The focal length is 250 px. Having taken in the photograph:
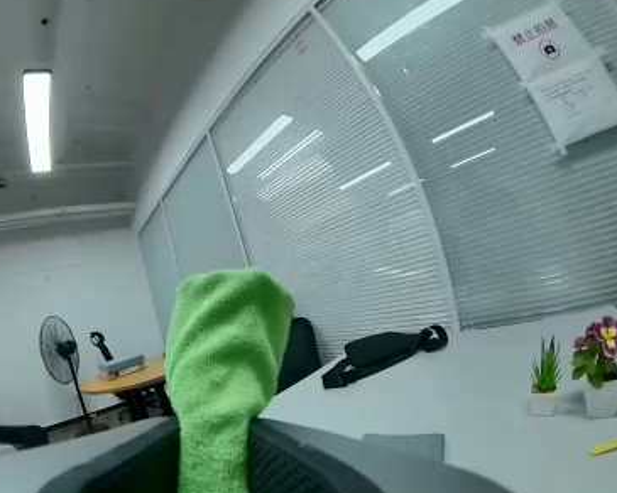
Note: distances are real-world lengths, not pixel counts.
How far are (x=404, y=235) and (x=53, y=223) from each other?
3855 millimetres

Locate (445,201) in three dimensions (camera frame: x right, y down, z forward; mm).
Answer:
(517, -175, 992)

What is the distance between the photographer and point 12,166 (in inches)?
68.78

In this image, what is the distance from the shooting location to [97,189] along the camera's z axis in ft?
8.863

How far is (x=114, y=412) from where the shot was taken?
6.700ft

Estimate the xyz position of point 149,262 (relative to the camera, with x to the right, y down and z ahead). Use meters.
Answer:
(-2.013, 0.152, 2.843)

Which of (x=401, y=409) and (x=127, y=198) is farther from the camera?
(x=127, y=198)

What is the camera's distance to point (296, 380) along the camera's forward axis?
1169mm

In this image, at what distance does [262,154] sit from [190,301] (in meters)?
1.527

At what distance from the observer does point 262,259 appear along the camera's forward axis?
5.172 ft

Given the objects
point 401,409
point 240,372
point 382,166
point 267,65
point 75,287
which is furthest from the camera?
point 75,287

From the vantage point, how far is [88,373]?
2024 millimetres

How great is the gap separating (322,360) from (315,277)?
456mm

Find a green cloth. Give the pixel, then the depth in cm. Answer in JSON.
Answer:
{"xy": [220, 443], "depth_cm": 7.3}

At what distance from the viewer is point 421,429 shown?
42.5 centimetres

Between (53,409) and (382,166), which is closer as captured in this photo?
(382,166)

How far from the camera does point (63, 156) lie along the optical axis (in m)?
2.218

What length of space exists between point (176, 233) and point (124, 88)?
1.713 m
